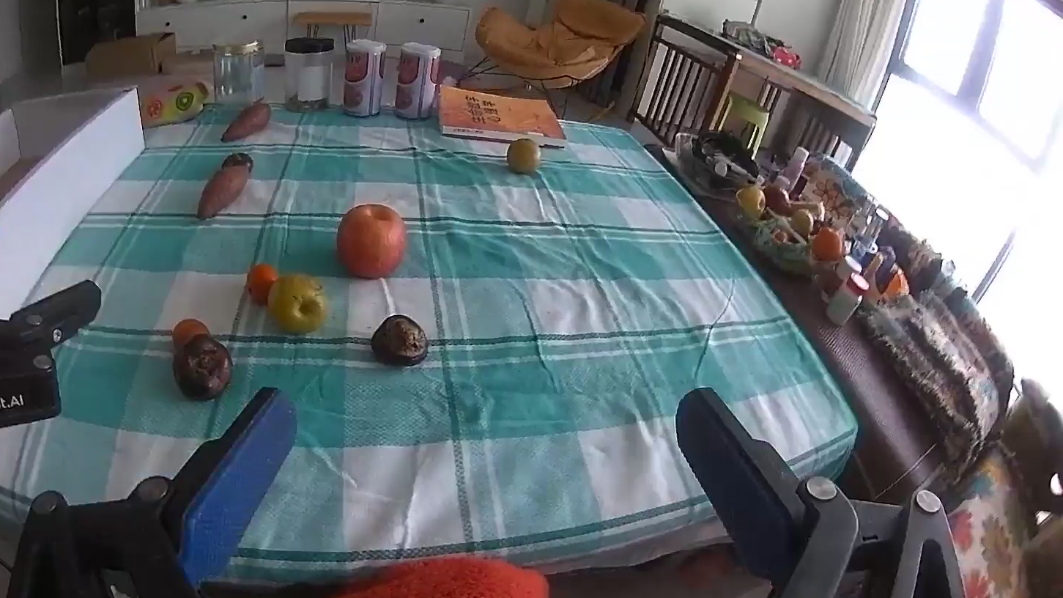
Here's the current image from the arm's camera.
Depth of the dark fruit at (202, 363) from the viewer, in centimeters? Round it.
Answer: 27 cm
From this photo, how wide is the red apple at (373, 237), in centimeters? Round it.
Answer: 6 cm
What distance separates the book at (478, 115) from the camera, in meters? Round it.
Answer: 0.72 m
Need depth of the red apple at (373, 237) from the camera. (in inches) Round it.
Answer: 15 in
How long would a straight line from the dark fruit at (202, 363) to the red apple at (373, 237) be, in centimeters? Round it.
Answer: 18 cm
